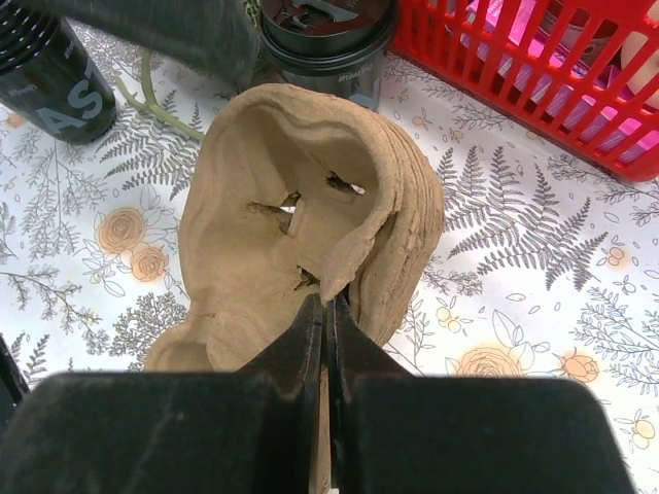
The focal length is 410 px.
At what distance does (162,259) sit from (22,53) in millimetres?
160

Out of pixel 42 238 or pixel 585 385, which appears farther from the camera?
pixel 42 238

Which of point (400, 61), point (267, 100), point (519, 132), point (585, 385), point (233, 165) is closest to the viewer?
point (267, 100)

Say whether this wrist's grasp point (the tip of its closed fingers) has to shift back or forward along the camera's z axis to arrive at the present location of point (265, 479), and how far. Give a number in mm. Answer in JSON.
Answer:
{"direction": "back", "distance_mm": 109}

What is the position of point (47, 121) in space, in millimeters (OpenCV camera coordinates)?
(-220, -101, 312)

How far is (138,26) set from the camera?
0.302ft

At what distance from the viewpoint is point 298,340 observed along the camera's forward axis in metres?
0.10

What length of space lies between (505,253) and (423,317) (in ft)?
0.24

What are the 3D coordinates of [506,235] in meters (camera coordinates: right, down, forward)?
(0.124, -0.011, 0.283)

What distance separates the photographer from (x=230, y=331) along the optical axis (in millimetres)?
169

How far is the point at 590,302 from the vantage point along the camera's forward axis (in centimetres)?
26.1

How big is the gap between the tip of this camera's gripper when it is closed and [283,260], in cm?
5.0

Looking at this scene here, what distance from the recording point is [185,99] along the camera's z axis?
14.20 inches

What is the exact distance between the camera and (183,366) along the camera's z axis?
0.19m

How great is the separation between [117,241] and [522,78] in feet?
1.05

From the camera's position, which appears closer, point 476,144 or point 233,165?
point 233,165

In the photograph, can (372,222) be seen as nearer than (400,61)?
Yes

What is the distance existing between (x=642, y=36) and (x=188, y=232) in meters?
0.25

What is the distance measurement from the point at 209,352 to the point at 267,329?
2.9cm

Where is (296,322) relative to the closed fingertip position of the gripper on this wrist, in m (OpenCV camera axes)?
(-0.008, 0.001, -0.037)

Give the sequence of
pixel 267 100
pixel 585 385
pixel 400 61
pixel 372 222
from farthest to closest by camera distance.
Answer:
1. pixel 400 61
2. pixel 585 385
3. pixel 267 100
4. pixel 372 222

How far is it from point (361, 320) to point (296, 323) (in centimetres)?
3.8

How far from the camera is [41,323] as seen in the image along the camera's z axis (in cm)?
29.7

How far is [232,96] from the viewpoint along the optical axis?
0.36m

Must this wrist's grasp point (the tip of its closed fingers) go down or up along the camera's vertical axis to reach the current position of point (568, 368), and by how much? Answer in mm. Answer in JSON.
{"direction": "down", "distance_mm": 54}

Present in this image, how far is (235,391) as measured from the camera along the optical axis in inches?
1.30

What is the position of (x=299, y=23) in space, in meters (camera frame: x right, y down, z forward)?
(-0.018, -0.135, 0.237)
